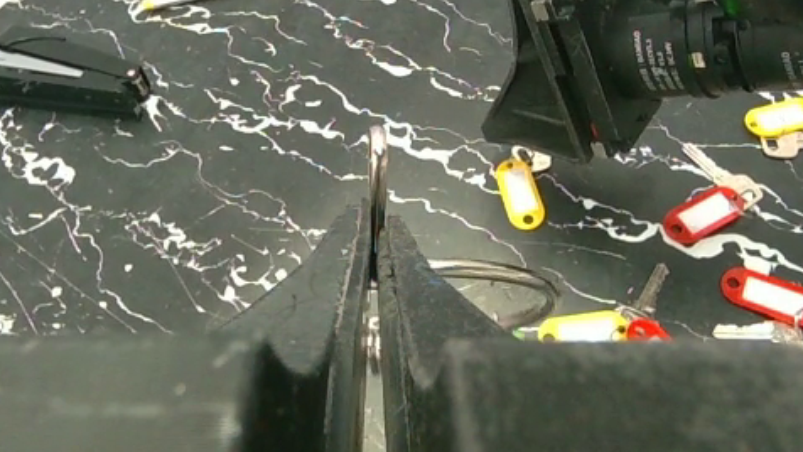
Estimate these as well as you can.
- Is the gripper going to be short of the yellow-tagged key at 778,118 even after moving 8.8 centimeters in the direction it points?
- yes
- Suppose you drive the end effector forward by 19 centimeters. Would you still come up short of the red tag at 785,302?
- no
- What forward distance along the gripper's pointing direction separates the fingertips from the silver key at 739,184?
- 15.2 centimeters
